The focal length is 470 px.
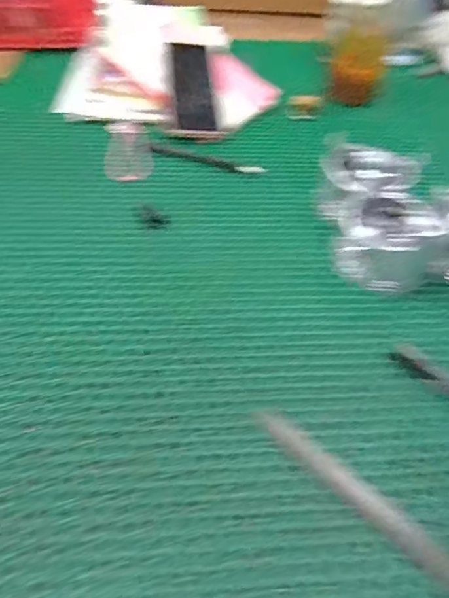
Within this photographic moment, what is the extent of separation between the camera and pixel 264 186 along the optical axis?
1.796 ft

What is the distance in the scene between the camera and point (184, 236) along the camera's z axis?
48.6cm

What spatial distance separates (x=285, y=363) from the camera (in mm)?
397

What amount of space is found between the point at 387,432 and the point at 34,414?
0.266 meters

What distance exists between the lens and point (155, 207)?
0.508 m

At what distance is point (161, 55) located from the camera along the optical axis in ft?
2.080

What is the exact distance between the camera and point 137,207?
0.509m

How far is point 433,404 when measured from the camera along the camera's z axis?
1.222ft

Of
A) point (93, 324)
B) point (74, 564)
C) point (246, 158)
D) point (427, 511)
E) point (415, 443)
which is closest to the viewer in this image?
point (74, 564)

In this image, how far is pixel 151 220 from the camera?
49.7 centimetres

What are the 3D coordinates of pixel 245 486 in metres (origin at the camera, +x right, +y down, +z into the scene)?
(0.015, 0.130, 0.329)

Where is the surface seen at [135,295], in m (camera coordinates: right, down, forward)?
(-0.082, -0.003, 0.436)

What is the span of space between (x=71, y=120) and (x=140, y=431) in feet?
1.385

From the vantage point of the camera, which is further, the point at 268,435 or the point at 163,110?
the point at 163,110

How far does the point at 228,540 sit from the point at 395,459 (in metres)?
0.134

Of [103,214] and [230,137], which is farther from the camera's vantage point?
[230,137]

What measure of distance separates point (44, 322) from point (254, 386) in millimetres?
190

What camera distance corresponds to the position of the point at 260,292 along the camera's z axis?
1.469 ft

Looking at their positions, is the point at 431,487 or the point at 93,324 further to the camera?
the point at 93,324

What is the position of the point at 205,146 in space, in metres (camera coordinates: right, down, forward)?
(-0.024, -0.188, 0.583)

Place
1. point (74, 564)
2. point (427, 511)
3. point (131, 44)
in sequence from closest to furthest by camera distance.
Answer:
point (74, 564) → point (427, 511) → point (131, 44)

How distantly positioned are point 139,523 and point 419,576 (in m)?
0.180

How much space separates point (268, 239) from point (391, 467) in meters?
0.250
